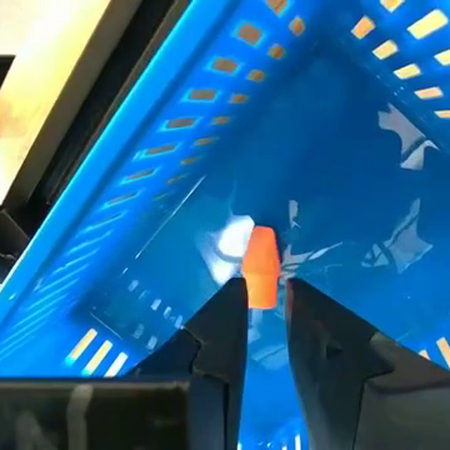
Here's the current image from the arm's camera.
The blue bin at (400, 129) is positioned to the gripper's right.
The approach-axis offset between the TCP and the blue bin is 1.3 cm.
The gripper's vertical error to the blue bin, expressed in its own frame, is 4.4 cm up.
